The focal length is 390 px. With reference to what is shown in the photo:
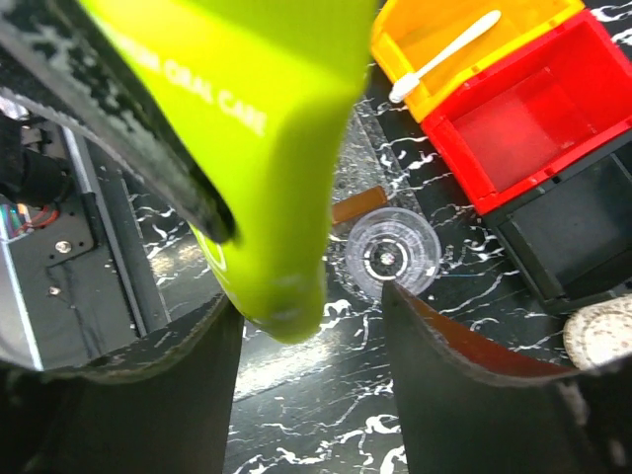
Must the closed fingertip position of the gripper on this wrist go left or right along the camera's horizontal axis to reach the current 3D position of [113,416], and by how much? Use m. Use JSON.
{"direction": "left", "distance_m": 0.027}

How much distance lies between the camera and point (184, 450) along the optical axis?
80 millimetres

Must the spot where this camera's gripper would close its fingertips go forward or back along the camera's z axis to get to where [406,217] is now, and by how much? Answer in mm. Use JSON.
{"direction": "forward", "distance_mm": 211}

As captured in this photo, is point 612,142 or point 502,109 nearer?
point 612,142

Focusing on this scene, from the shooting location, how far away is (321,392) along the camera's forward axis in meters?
0.427

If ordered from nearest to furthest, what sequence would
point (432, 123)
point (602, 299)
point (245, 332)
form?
point (602, 299) → point (432, 123) → point (245, 332)

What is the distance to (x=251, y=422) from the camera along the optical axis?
0.430m

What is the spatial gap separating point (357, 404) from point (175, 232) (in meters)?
0.290

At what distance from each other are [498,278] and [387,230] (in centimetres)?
13.5

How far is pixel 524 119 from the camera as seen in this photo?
0.441 m

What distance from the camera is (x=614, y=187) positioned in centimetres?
42.1

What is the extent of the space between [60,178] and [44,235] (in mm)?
75

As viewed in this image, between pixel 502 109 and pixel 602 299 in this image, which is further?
pixel 502 109

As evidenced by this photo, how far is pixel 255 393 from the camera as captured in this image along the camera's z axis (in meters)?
0.433

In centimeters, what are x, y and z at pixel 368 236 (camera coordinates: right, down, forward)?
(5.3, -0.5, 41.8)

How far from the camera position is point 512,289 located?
42.2 cm

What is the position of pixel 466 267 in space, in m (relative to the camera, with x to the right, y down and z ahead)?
(0.163, 0.029, 0.429)

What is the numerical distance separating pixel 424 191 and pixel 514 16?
0.233m

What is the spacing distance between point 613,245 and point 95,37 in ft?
1.666

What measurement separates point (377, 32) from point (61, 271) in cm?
46.9

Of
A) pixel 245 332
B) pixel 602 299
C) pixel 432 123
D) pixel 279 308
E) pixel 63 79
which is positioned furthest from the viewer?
pixel 245 332

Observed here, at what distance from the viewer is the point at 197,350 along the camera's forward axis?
0.089 meters

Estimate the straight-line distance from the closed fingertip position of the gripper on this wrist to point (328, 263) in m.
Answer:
0.294

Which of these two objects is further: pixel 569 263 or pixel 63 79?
pixel 569 263

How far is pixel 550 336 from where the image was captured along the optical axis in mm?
412

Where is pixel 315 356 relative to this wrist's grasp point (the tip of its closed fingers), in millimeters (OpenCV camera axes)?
(-3, 110, 283)

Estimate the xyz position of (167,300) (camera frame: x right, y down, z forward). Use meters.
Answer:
(-0.180, 0.070, 0.456)
